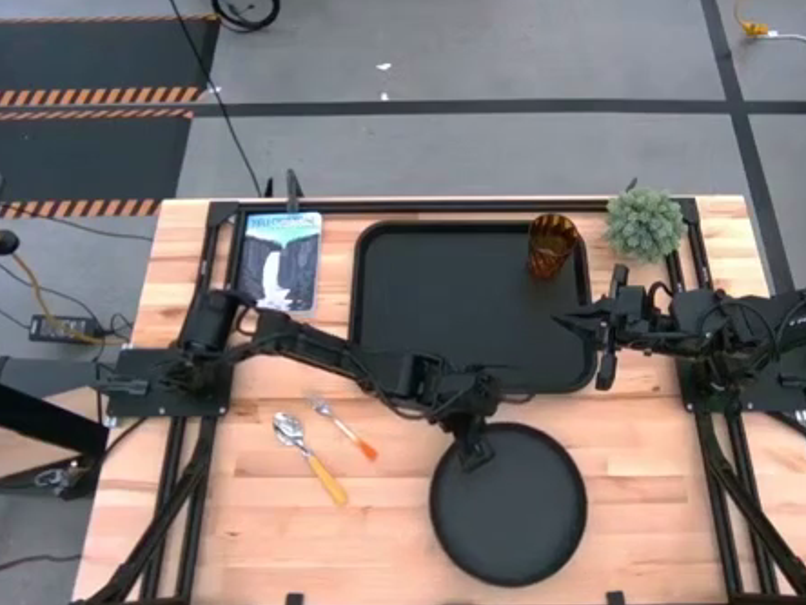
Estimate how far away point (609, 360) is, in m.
0.763
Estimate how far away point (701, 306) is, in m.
0.708
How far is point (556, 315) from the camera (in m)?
0.831
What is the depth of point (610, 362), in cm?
76.1
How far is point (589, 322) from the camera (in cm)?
80.8
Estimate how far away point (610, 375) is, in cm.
75.4
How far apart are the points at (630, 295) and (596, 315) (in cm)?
8.4
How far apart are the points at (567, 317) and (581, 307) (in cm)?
2.5
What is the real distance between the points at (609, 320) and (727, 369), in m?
0.239
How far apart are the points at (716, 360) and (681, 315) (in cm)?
26.8
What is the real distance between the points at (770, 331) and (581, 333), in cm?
24.2
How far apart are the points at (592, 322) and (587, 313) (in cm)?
2.3
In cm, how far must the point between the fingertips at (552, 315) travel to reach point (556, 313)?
0.7
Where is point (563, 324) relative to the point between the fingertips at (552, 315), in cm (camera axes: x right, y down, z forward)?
1.5, 1.3, -0.6
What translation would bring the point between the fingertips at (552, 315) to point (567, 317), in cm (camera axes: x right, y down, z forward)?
1.8, 0.2, -1.5
